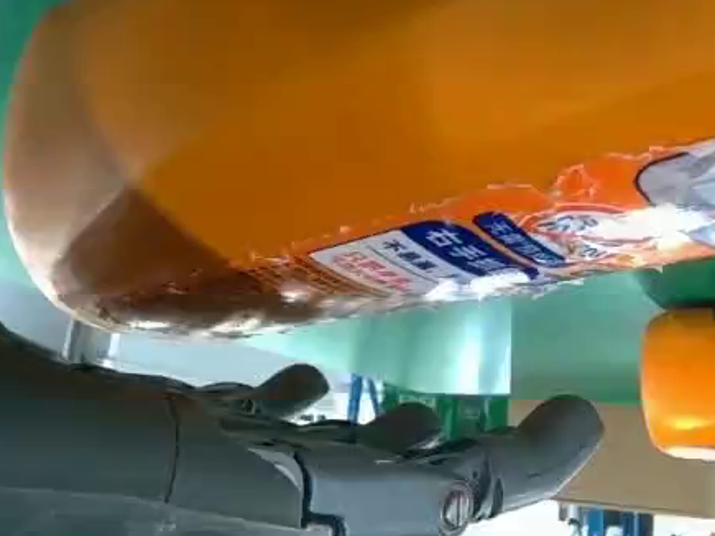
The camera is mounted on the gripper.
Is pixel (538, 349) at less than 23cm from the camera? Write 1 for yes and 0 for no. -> 0
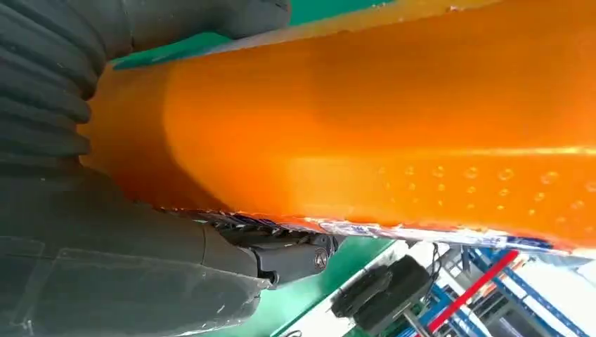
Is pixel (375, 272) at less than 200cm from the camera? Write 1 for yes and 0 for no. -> 1
